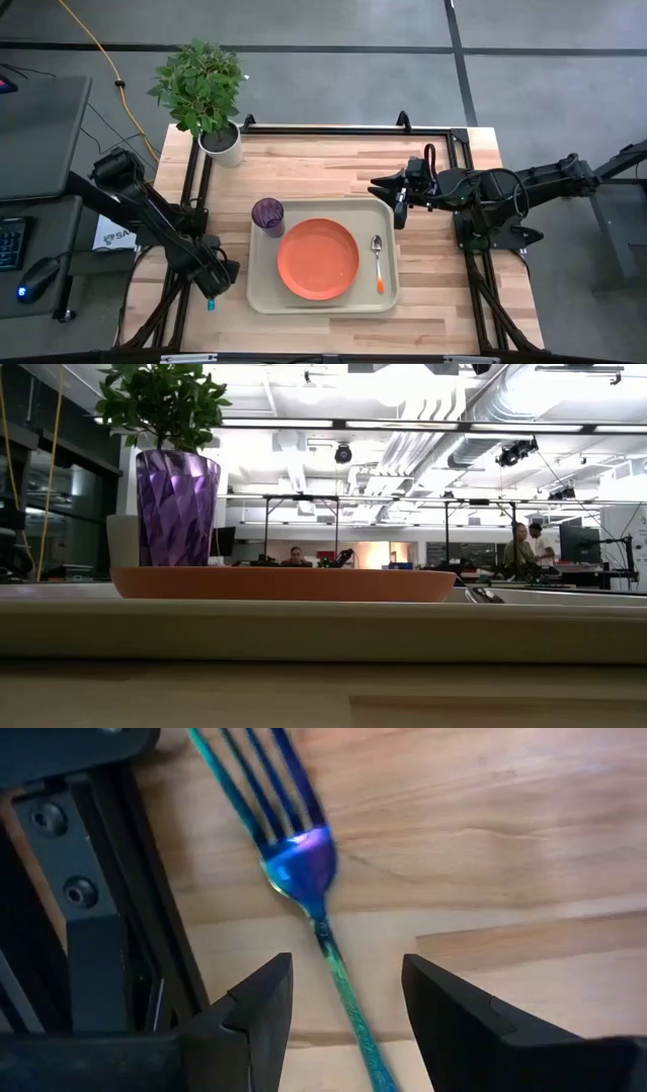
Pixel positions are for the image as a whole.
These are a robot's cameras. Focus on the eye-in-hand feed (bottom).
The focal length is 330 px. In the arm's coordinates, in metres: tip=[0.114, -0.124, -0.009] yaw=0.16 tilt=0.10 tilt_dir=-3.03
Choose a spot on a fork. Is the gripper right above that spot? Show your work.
Fork: pixel (303, 869)
Where the gripper would land: (356, 956)
Error right in the image ≈ -0.018 m
Error up in the image ≈ 0.031 m
Image right, in the arm's axes = (cos(yaw), sin(yaw)) = (cos(0.16), sin(0.16)) = (0.987, 0.159)
Image up, in the arm's axes = (-sin(yaw), cos(yaw)) = (-0.159, 0.987)
Move = error right × image right + error up × image up = -0.018 × (0.987, 0.159) + 0.031 × (-0.159, 0.987) = (-0.023, 0.028) m
Goal = tip + move = (0.114, -0.124) + (-0.023, 0.028) = (0.091, -0.096) m
Length of the move = √((-0.023)² + 0.028²) = 0.036 m
Lined up (within 0.02 m)? 0.036 ≥ 0.02, so no
